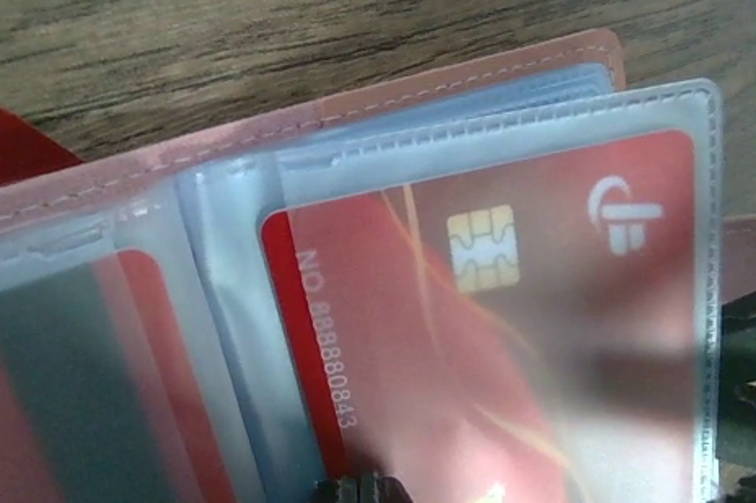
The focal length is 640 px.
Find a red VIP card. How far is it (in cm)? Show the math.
Pixel: (491, 328)
Edge pixels: (325, 453), (695, 376)
Span in pixels = sqrt((695 - 325)^2 + (453 - 376)^2) = 378 px
Real span ≈ 5.3 cm
Depth = focal length * real span / span in pixels = 640 * 5.3 / 378 = 9.0 cm
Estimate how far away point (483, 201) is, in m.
0.079
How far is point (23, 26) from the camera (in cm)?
6.9
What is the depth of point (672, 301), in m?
0.085
